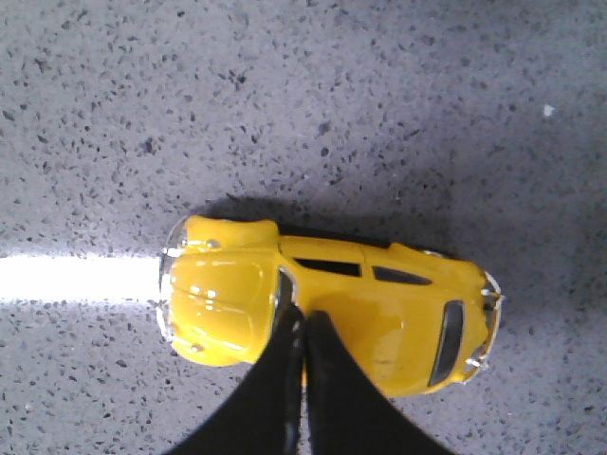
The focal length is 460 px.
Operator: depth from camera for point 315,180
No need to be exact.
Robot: 6in
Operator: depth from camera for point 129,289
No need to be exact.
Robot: 7in
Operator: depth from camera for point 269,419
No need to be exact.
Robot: 3in
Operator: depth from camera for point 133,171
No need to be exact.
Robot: 6in
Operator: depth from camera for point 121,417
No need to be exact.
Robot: 7in
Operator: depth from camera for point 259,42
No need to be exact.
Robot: 6in
